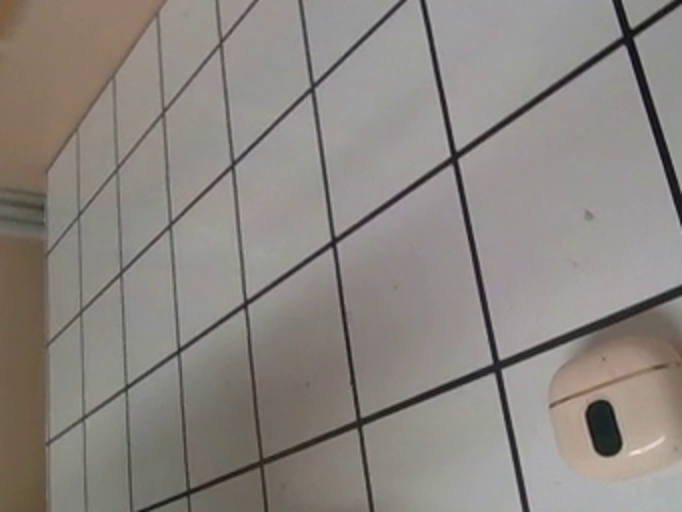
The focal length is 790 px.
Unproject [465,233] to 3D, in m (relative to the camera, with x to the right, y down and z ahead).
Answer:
(0.056, -0.010, 0.351)

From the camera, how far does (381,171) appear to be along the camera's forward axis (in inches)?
16.14

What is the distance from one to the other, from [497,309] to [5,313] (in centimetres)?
72.7

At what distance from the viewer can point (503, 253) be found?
33.1 centimetres

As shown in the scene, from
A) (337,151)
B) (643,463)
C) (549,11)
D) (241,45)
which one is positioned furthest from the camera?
(241,45)

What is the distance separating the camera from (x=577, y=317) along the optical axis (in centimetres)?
29.4

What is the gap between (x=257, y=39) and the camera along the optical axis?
1.778 feet

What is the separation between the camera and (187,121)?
2.034 ft

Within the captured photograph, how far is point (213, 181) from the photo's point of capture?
572 mm

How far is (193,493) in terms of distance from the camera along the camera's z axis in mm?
542

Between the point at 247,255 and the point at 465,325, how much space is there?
0.209 metres

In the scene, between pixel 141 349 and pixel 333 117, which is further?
pixel 141 349

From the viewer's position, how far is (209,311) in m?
0.551

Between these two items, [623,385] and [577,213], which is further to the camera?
[577,213]

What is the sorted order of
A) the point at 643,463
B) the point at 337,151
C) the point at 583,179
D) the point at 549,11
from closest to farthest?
the point at 643,463 < the point at 583,179 < the point at 549,11 < the point at 337,151

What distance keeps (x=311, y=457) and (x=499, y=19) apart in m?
0.245

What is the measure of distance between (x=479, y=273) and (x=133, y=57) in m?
0.498

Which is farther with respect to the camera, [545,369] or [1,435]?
[1,435]

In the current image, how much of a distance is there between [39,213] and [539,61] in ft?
2.533

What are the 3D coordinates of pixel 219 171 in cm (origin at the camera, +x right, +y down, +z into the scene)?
(-8.3, -5.9, 56.5)

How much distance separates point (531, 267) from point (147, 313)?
396 mm

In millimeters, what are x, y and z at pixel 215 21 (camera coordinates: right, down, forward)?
(-90, -172, 599)

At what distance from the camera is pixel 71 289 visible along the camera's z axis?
2.638ft
